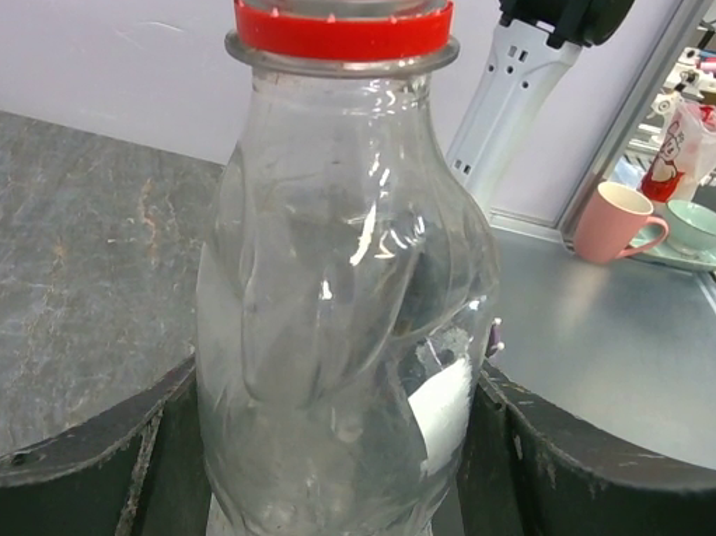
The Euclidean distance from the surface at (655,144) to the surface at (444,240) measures 122.8 centimetres.
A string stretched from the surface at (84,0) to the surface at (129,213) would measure 31.7 centimetres.
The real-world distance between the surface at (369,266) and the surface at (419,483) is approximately 4.4 centimetres.
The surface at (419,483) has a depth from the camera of 9.9 centimetres.
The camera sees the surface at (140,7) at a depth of 74.9 centimetres.
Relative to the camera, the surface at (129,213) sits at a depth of 69.2 centimetres.
